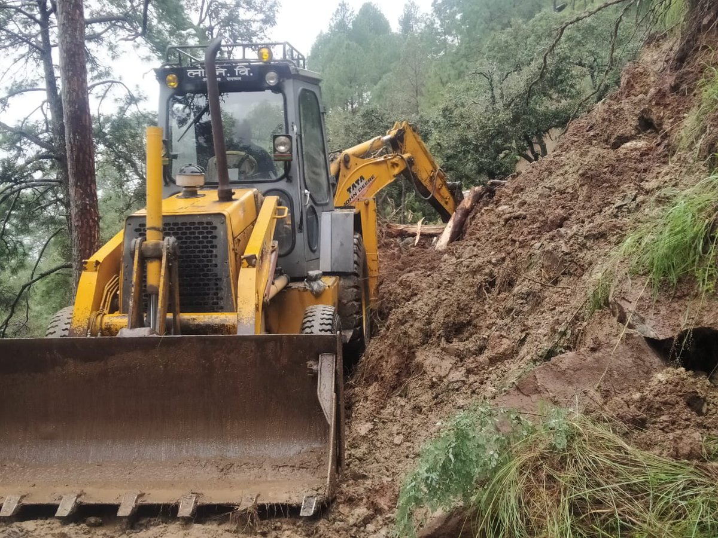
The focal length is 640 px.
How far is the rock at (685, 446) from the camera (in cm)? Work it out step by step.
Endpoints: (671, 448), (703, 448)
Real span ~ 14.2 cm
Apparent span = 703 - 671 = 32 px
Distance = focal length * real span / apparent span = 640 * 14.2 / 32 = 284.0 cm
